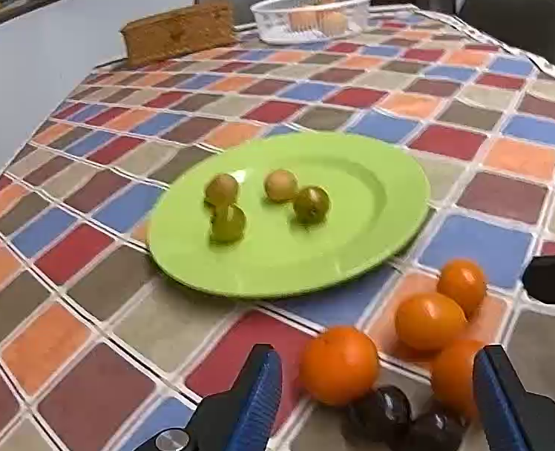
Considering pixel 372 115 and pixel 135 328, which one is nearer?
pixel 135 328

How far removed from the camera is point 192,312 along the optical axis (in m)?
0.29

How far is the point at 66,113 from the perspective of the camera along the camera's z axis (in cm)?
78.6

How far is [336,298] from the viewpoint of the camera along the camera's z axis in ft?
0.92

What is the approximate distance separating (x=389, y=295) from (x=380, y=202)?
3.63 inches

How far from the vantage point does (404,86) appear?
22.64 inches

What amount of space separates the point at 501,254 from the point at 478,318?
0.211 ft

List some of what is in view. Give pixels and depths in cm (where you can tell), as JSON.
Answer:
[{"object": "white mesh basket", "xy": [312, 15]}, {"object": "woven brown box", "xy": [177, 31], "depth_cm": 93.7}, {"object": "flat lime-green round plate", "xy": [375, 224], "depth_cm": 31.9}]

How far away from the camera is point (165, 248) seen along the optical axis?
32.9 cm

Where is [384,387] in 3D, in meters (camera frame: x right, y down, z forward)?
(0.048, 0.076, 0.199)

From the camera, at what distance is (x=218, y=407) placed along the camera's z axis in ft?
0.32

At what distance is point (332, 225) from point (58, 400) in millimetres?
229

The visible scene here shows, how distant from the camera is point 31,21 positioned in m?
1.59

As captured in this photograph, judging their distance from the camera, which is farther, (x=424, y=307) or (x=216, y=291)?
(x=216, y=291)

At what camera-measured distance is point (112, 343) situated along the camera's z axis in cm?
28.6

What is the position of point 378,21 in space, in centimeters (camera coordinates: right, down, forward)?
(21.6, -47.8, 97.5)

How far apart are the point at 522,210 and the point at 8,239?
50.1 centimetres

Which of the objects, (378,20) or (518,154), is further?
(378,20)
